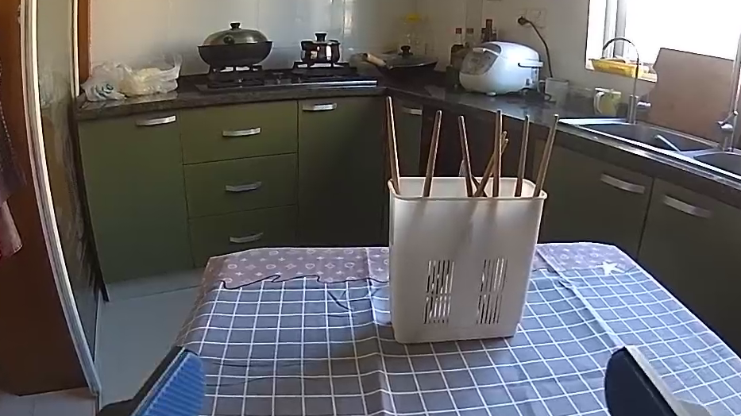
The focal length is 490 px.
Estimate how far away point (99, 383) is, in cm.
125.3
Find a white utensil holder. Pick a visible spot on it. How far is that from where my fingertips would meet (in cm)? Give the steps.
Where the fingertips would meet: pixel (402, 344), depth ≈ 13.1 cm
White utensil holder: pixel (462, 254), depth ≈ 44.9 cm
Ahead = object depth - fingertip depth = 44.9 - 13.1 = 31.8 cm
Right of the fingertips ≈ 5.5 cm
Down from the fingertips ≈ -0.1 cm
Total distance = √(ahead² + right² + down²) = √(31.8² + 5.5² + (-0.1)²) = 32.3 cm
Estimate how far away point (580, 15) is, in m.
1.74
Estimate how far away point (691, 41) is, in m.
1.44
